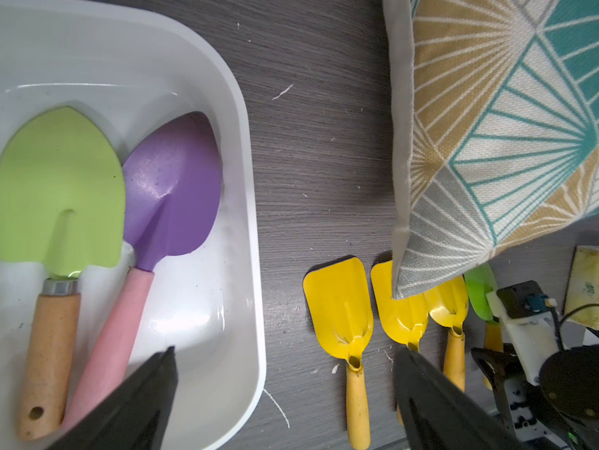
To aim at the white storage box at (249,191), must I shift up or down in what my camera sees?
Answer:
Looks like up.
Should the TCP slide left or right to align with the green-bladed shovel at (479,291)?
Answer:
Looks like right.
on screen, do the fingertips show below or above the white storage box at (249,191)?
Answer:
The fingertips appear below the white storage box at (249,191) in the image.
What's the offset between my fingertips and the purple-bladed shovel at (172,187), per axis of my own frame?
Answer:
Move 7.5 cm to the left, 2.7 cm up and 11.1 cm forward.
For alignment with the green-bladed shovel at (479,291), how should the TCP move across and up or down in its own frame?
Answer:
The in-plane displacement from the gripper axis to the green-bladed shovel at (479,291) amounts to 25.2 cm to the right and 13.0 cm down.
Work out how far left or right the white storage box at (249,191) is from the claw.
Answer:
Just about 1.8 cm to the left.
